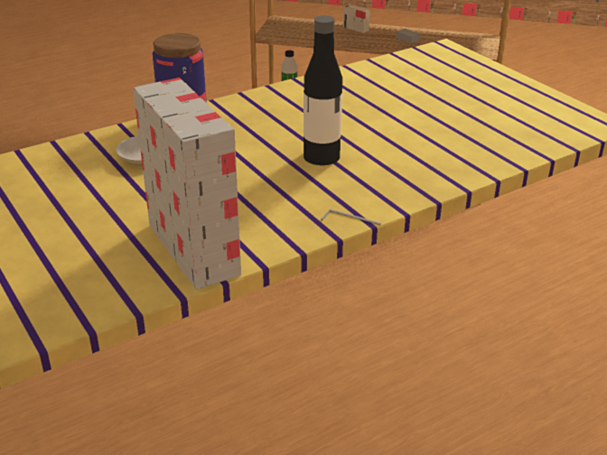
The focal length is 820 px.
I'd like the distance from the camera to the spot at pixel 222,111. Approximately 1.48 m
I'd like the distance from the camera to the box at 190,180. Approximately 0.96 m
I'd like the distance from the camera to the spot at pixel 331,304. Approximately 2.31 m
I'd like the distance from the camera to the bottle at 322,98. Approximately 1.25 m
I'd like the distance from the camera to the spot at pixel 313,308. Approximately 2.30 m
